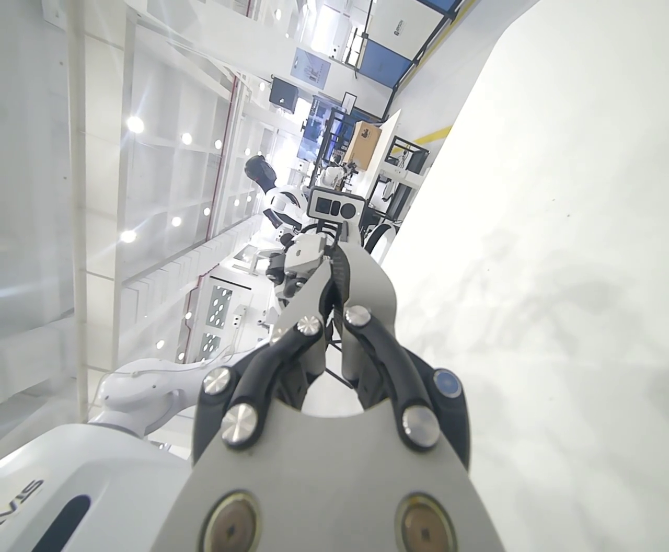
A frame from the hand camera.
* **the spot at pixel column 76, row 21 distance to camera:** 2.08 meters
* **lens-to-spot at pixel column 544, row 279 distance:** 0.22 meters
* **depth at the spot at pixel column 84, row 141:** 2.44 meters
* **nearer item, the spot at pixel column 99, row 159 vs the spot at pixel column 205, row 178:** the spot at pixel column 99, row 159
* **closest between the spot at pixel column 562, row 107 and the spot at pixel column 275, row 192:** the spot at pixel column 562, row 107
